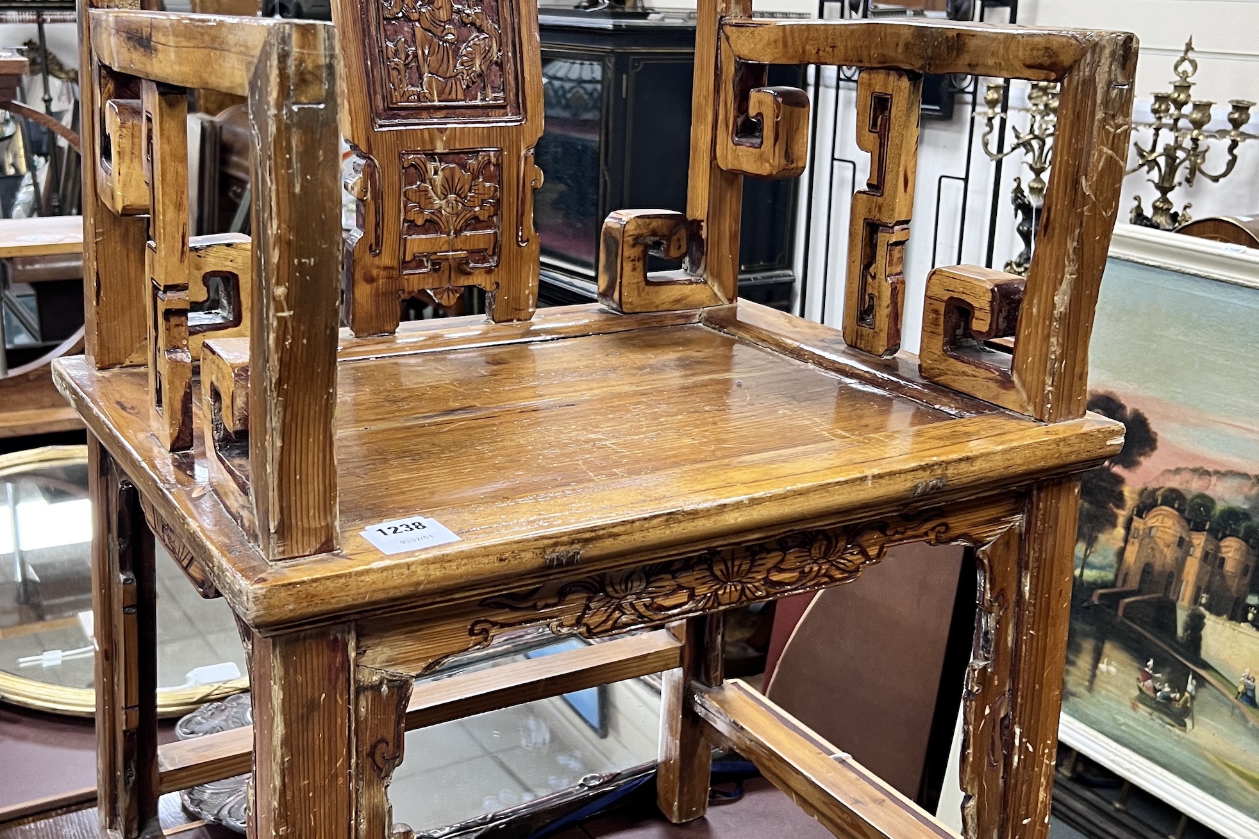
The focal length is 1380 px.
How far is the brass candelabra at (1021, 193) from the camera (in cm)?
264.1
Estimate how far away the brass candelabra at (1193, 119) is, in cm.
237.3
